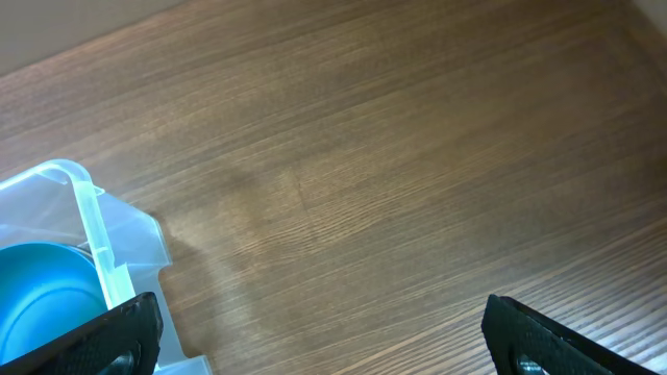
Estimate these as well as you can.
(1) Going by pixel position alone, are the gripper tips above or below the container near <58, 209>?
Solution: below
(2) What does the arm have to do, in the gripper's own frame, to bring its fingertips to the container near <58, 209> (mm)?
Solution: 254 mm left, 78 mm down, 200 mm forward
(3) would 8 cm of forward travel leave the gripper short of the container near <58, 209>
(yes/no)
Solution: yes
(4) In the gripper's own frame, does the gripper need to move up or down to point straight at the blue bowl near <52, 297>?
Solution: down
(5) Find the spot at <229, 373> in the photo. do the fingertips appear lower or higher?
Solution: higher
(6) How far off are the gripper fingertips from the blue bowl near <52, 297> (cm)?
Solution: approx. 40.1 cm
